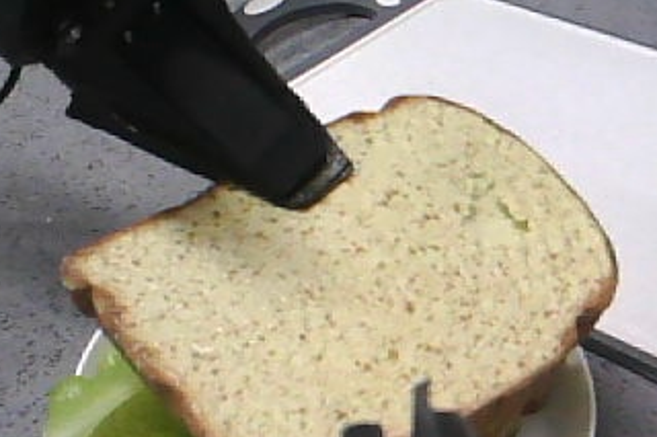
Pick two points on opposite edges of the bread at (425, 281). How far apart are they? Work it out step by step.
Actual span ≈ 13.6 cm
Edge pixels: (173, 407), (584, 203)
Span in the image = √((584 - 173)² + (407 - 203)²) = 459 px
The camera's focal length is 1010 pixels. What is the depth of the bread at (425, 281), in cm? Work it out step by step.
Distance from the camera = focal length × actual span / span in the image = 1010 × 13.6 / 459 = 29.9 cm
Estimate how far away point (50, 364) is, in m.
0.389
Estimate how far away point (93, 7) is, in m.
0.278
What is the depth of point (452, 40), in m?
0.599
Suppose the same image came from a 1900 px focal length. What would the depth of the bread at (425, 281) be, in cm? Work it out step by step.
Distance from the camera = focal length × actual span / span in the image = 1900 × 13.6 / 459 = 56.3 cm
